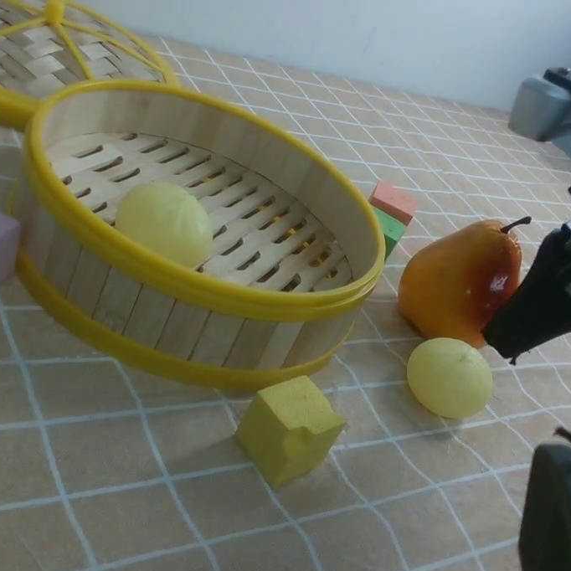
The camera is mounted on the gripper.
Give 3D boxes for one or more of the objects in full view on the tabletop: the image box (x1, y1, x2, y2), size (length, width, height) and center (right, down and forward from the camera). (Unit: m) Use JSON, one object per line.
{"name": "yellow cube", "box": [236, 376, 346, 487], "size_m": [0.039, 0.033, 0.032], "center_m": [0.001, 0.074, 0.374]}

